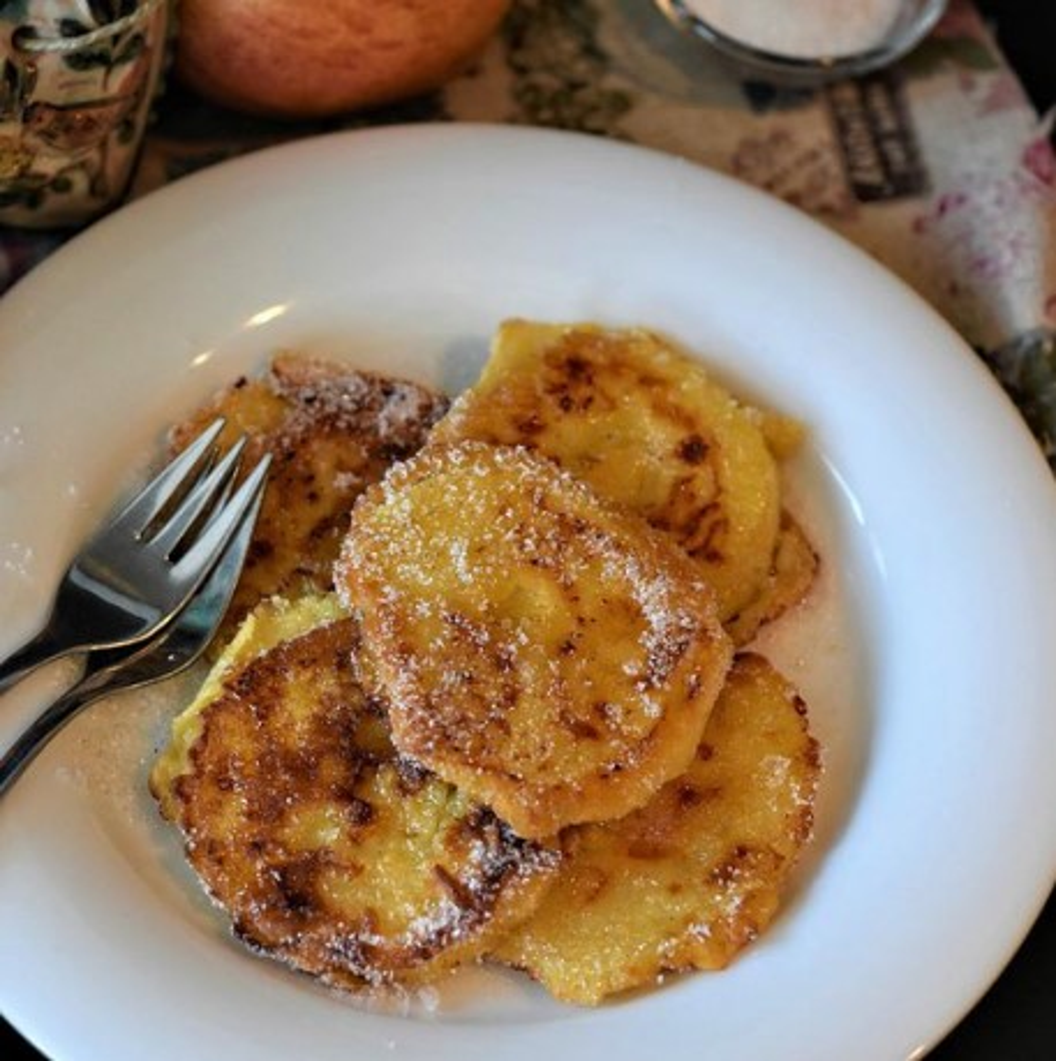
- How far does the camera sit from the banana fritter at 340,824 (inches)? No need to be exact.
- Roughly 18 inches from the viewpoint.
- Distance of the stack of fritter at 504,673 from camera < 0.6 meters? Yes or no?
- yes
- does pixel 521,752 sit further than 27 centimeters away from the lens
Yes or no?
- yes
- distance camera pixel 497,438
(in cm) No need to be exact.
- Depth: 50 centimeters.
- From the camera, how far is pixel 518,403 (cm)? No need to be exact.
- It's about 51 centimeters away.
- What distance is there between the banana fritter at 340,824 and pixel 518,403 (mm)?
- The distance is about 100 millimeters.
